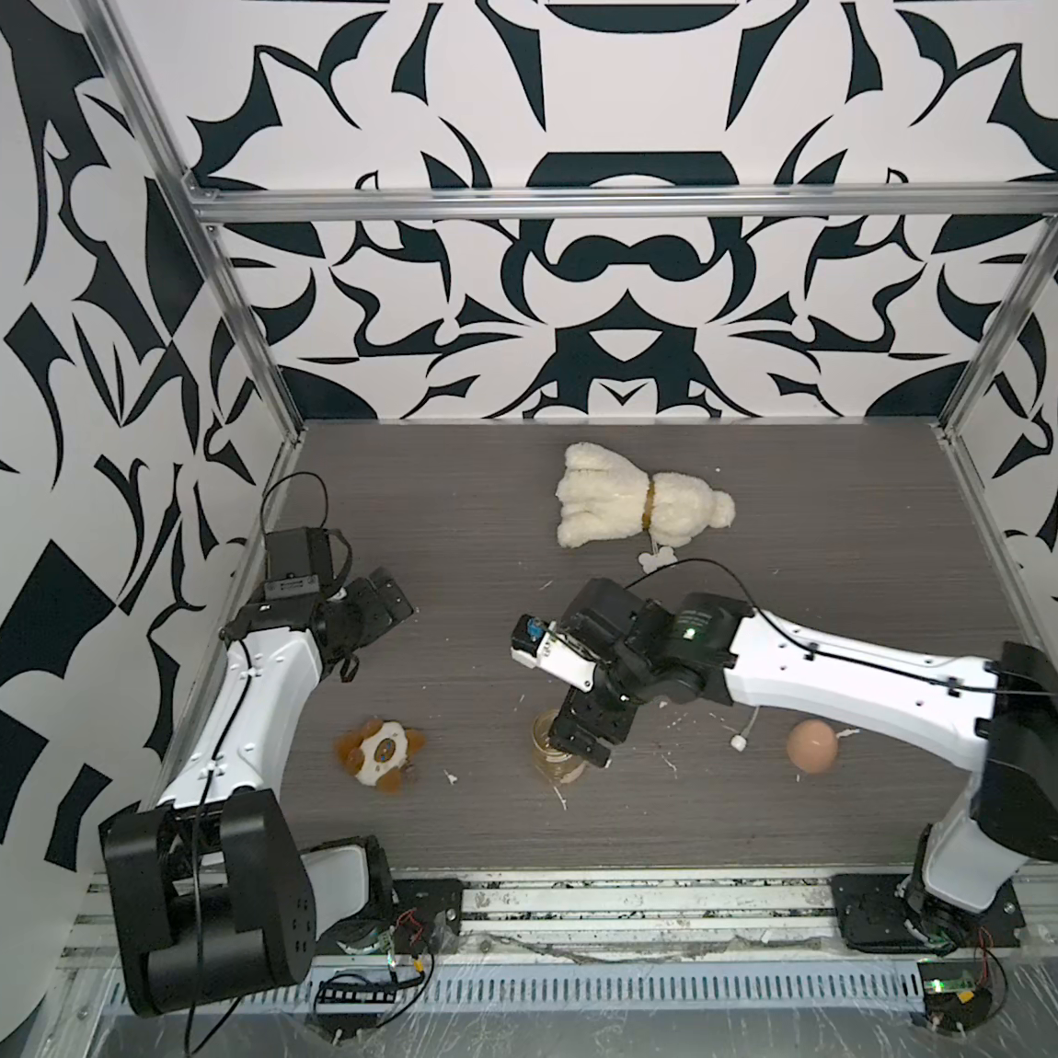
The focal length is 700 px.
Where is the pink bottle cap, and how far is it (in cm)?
(811, 746), 84.1 cm
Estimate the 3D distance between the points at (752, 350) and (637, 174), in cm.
36.1
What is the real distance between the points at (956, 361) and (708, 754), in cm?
79.4
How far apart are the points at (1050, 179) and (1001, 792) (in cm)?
87.9
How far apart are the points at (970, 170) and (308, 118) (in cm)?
86.7
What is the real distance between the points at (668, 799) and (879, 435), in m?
0.755
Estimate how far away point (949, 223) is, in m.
0.991
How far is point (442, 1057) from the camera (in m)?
0.681
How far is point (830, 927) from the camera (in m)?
0.767
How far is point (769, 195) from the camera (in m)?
0.964
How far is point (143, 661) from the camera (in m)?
0.895
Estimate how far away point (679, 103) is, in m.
0.863
